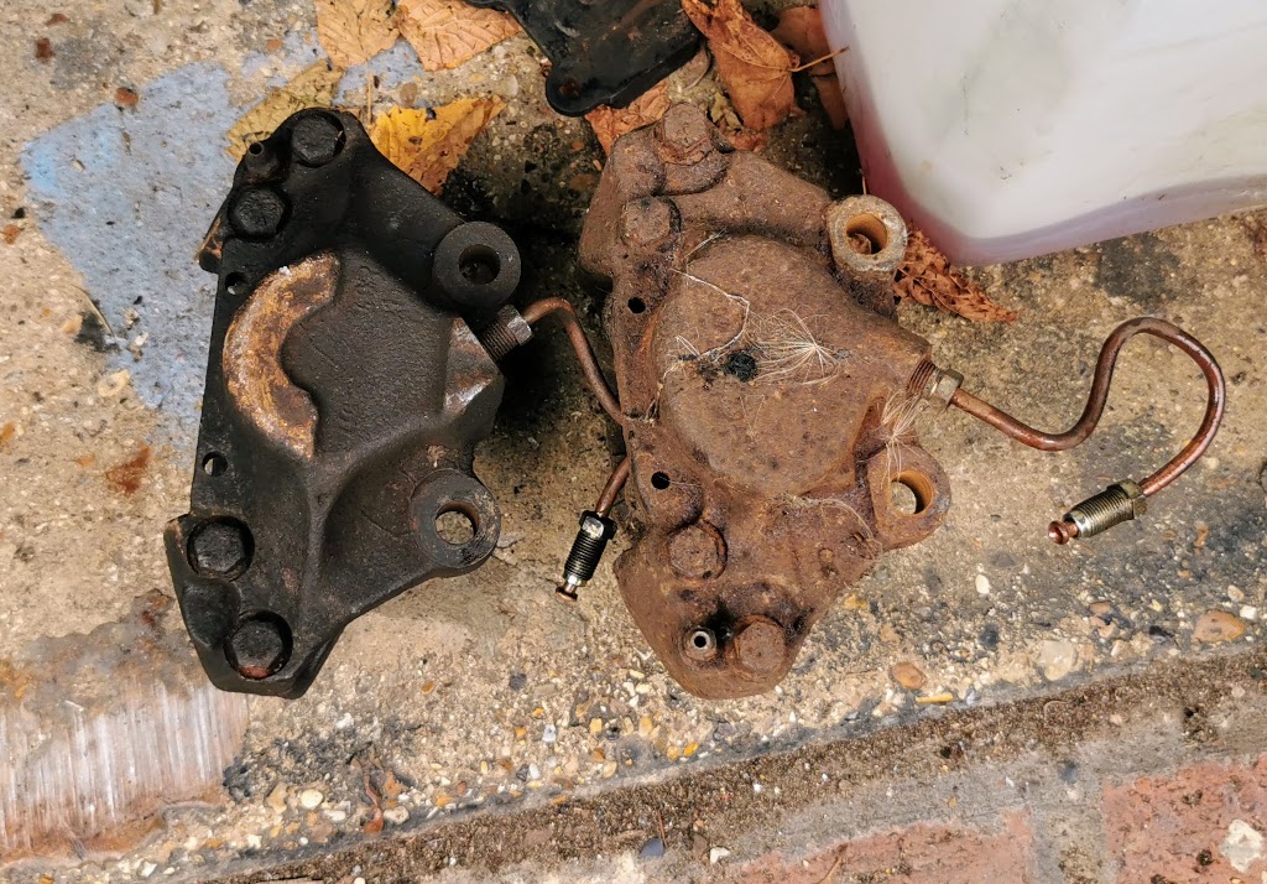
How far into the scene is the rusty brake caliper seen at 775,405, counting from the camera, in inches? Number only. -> 12.3
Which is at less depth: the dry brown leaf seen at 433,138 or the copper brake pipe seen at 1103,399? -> copper brake pipe
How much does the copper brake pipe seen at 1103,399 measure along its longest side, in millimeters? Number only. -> 84
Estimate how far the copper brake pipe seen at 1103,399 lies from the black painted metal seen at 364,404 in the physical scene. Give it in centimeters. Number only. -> 22.0
